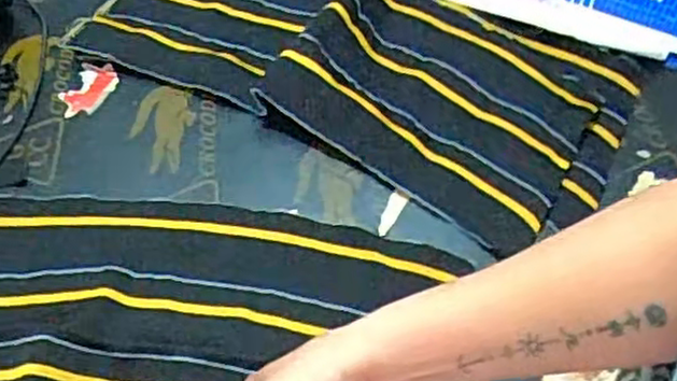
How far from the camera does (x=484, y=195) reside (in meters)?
0.65

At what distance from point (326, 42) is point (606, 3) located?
0.28m

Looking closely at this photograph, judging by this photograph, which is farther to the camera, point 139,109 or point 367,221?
point 139,109

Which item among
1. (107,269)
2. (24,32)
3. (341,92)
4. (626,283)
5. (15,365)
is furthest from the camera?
(24,32)

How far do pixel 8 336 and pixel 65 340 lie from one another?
1.83 inches

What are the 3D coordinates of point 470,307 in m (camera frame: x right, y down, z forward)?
(0.072, 0.064, 0.441)

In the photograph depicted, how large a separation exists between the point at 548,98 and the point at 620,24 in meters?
0.12

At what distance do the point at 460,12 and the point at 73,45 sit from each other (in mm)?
385

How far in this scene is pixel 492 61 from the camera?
74.0 cm

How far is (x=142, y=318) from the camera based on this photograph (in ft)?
1.87

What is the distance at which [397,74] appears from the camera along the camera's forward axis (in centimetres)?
71.5

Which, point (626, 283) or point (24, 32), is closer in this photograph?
point (626, 283)

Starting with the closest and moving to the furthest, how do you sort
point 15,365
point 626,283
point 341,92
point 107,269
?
point 626,283 < point 15,365 < point 107,269 < point 341,92

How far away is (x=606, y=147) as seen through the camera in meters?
0.69

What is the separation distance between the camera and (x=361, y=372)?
441 mm

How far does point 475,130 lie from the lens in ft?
2.27

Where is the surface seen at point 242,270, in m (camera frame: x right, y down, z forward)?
(-0.075, 0.063, 0.599)

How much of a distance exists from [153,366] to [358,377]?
0.18m

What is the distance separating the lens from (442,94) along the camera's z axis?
2.332 ft

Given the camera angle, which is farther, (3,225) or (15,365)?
(3,225)

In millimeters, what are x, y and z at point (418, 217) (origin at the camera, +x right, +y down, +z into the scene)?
(64, 22, 639)

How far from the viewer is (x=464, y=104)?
0.71 m

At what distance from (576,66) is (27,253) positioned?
0.52 m
